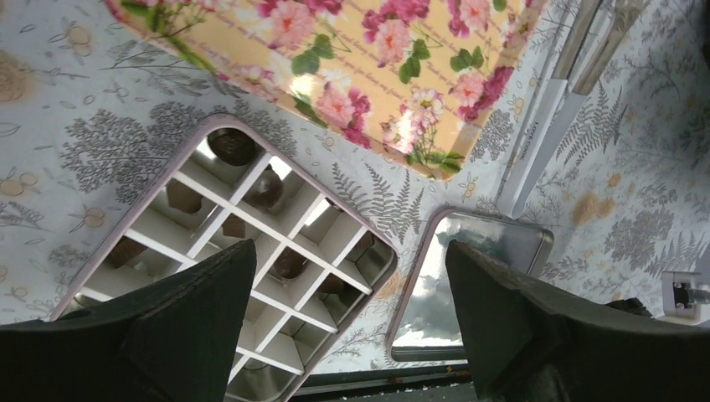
**Verify: TCP axis passes within 0.82 inches of the floral tray near (390, 69). Yes or no?**
No.

**Is the separation between the metal tray near (424, 332) and the tool tip below 6 inches? Yes or no?**
No.

